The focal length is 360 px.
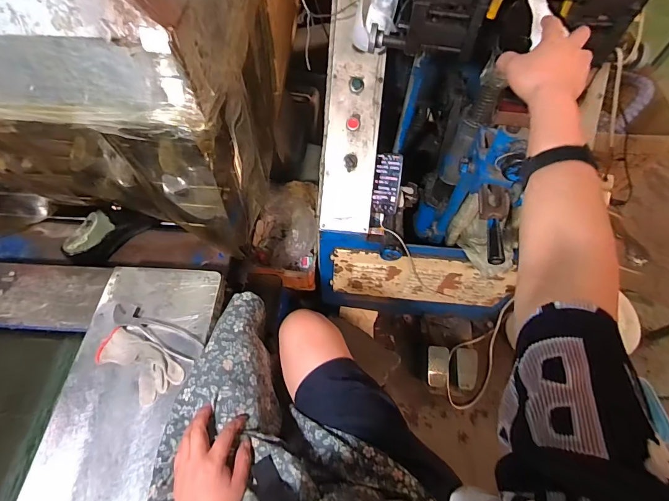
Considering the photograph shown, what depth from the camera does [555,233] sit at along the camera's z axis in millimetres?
352

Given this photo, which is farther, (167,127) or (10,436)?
(10,436)

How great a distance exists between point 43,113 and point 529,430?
2.378 feet

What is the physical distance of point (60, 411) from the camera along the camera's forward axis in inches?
23.59

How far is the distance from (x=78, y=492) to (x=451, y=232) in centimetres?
93.9

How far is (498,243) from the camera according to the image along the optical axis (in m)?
0.596

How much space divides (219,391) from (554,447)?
0.471 metres

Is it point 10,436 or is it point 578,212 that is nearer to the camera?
point 578,212

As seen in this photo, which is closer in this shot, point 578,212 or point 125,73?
point 578,212

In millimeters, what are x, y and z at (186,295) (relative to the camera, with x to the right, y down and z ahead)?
(-292, 90, 712)

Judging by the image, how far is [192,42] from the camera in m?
0.487

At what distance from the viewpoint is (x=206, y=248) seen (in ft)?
2.743

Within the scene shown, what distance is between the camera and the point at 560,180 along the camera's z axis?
381 millimetres

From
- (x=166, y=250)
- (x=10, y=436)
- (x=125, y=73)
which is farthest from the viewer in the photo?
(x=166, y=250)

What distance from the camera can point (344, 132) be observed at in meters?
0.893

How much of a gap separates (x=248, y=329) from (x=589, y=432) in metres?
0.534

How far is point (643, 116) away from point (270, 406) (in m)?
1.363

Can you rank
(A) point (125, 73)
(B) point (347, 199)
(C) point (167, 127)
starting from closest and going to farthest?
(A) point (125, 73)
(C) point (167, 127)
(B) point (347, 199)

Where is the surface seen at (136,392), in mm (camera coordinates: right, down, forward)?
(-338, 243, 618)

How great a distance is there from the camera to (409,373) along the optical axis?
132.3 cm

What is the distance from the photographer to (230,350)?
23.90 inches

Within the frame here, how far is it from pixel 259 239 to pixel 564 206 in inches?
43.30

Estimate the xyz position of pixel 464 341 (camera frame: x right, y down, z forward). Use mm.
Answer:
(503, 352, 1403)
